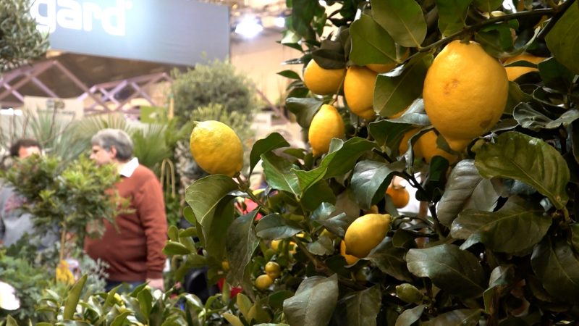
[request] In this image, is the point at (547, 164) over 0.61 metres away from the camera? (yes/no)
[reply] Yes
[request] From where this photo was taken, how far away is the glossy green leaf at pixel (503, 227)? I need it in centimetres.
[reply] About 97.1 centimetres
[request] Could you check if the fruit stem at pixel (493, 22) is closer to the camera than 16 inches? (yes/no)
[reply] No
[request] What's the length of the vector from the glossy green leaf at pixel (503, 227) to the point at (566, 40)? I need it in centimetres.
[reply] About 19.2 centimetres
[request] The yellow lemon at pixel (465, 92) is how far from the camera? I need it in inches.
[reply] About 38.5 inches
